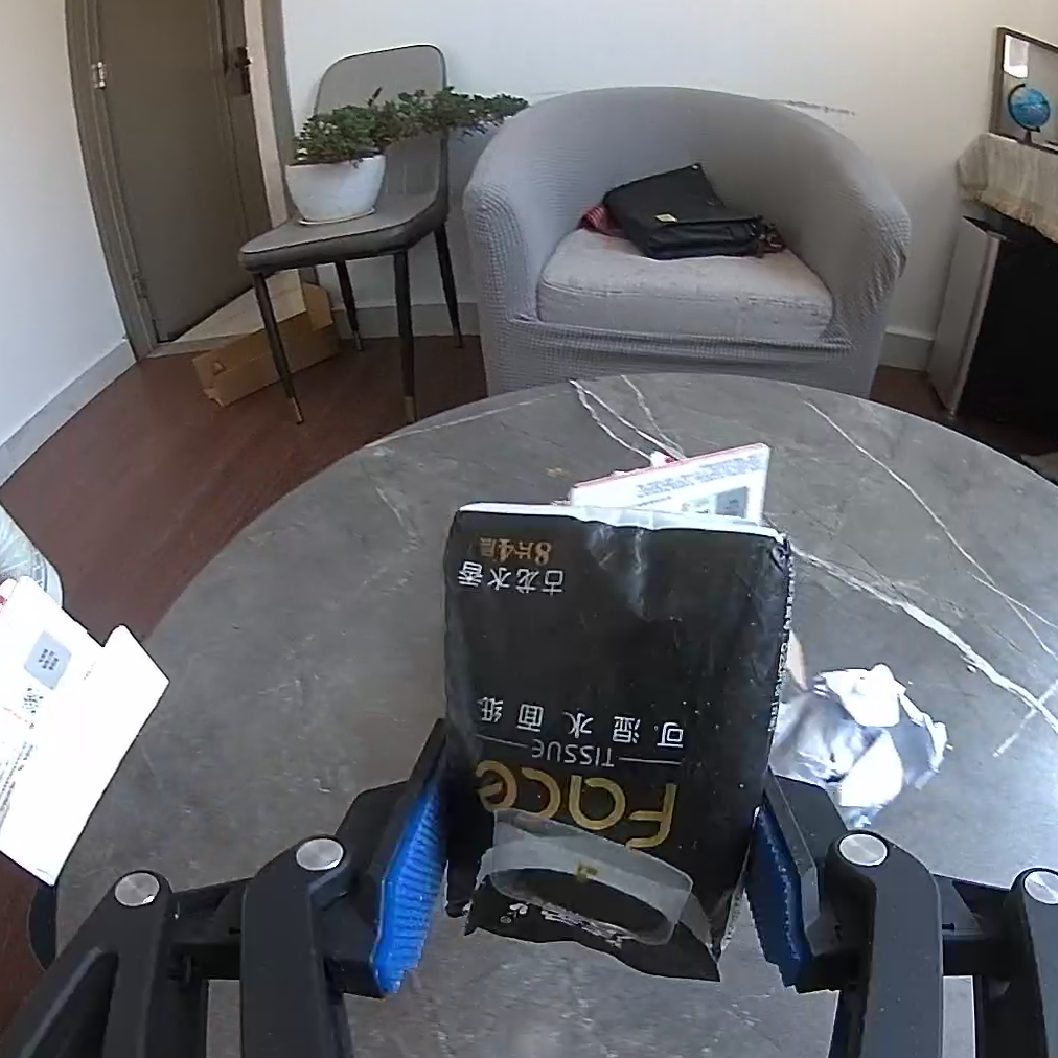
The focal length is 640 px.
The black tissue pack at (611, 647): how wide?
4.7 cm.

